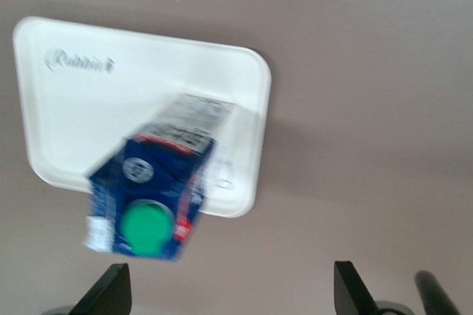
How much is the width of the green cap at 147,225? 35 mm
